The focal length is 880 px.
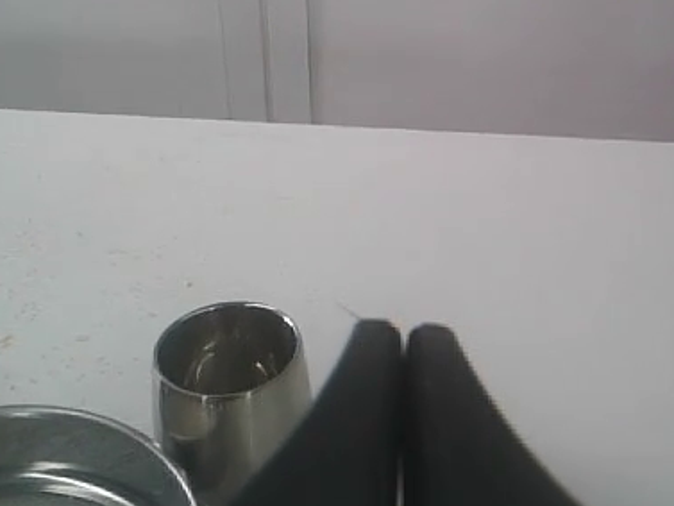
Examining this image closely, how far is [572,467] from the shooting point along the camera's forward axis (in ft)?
1.53

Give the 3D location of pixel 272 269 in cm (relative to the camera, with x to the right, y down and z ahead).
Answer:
(-4.5, 1.1, 63.3)

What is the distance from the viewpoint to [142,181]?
74.7 cm

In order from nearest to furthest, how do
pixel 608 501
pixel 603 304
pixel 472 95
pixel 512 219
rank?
pixel 608 501, pixel 603 304, pixel 512 219, pixel 472 95

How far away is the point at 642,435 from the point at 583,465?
41 mm

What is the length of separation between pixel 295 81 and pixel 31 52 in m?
0.39

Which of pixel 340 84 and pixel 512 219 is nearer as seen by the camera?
pixel 512 219

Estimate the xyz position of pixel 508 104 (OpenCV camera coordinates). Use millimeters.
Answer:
(229, -197, 1153)

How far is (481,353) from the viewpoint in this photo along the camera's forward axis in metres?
0.55

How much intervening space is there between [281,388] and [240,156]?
0.39 m

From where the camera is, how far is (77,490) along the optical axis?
1.558 feet

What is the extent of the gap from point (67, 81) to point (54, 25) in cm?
8.4

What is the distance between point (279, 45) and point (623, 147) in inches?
22.41

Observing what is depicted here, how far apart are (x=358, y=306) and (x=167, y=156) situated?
27.9cm

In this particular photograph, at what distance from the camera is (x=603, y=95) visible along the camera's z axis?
1.11m

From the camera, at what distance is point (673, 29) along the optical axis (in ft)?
3.43

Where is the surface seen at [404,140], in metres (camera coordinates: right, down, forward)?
(0.061, -0.101, 0.784)

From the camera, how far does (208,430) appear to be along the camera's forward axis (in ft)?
1.38

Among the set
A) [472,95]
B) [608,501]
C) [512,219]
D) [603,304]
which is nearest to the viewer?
[608,501]

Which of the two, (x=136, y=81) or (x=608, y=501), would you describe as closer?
(x=608, y=501)

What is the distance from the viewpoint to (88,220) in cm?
70.0

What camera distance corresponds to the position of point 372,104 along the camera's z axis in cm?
120.2

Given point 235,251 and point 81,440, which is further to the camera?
point 235,251
